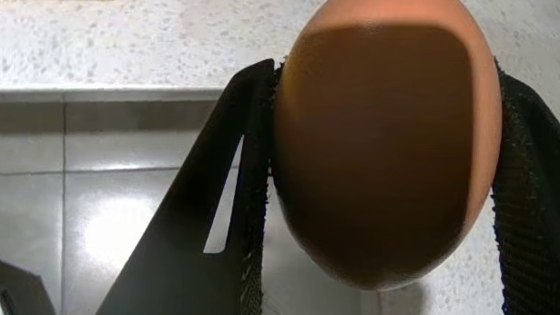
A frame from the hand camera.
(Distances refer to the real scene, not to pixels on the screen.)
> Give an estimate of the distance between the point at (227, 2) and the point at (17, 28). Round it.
about 12 centimeters
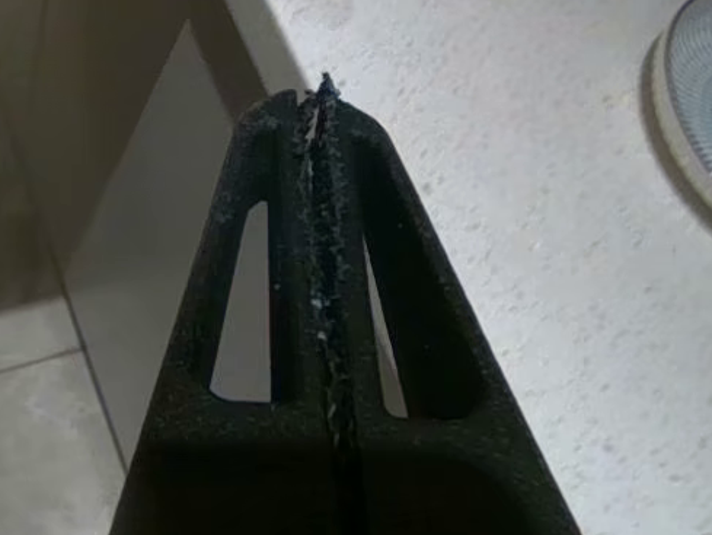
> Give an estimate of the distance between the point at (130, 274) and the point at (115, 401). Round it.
about 27 centimeters
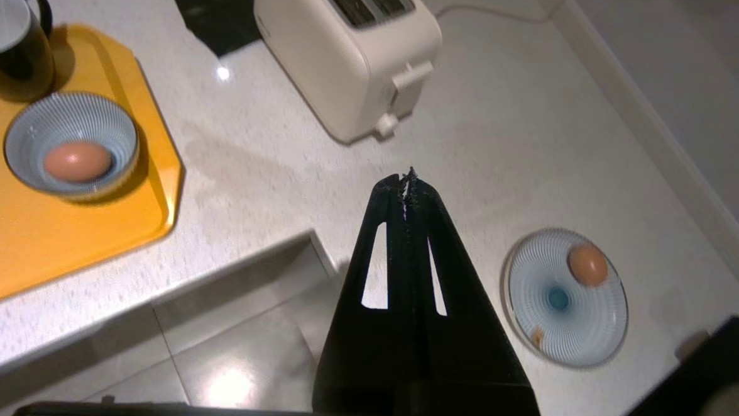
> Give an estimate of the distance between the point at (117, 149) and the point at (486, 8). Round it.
about 60 centimeters
